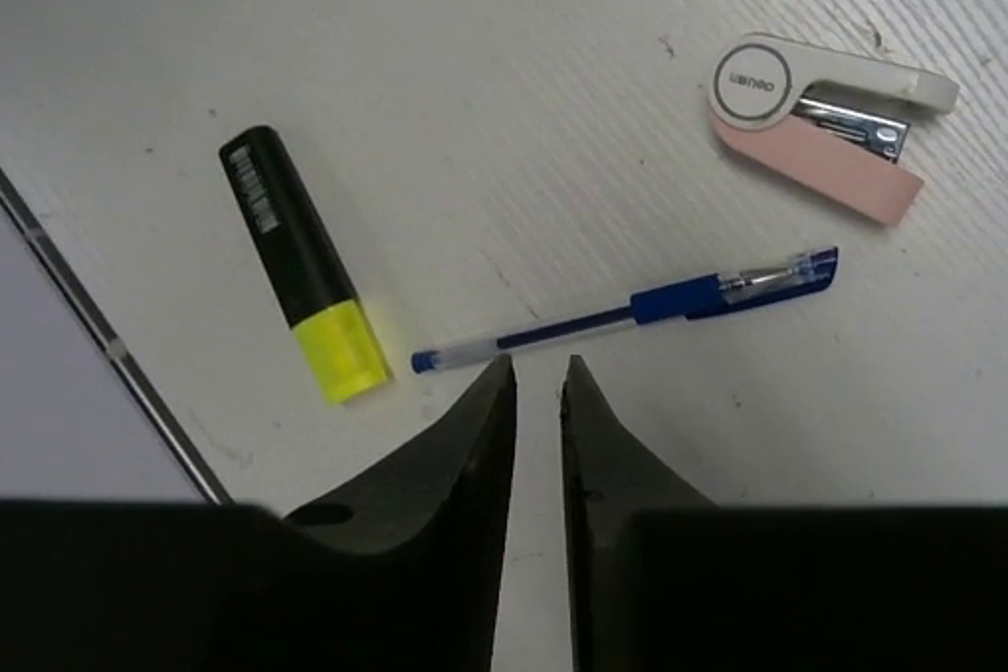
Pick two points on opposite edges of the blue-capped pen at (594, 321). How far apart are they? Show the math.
Real size ~ 14.9 cm
Edges: (411, 362), (836, 268)
Size in pixels = sqrt((836 - 411)**2 + (362 - 268)**2) = 435 px
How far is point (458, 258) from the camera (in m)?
0.274
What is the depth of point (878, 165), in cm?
20.9
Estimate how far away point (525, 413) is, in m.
0.274
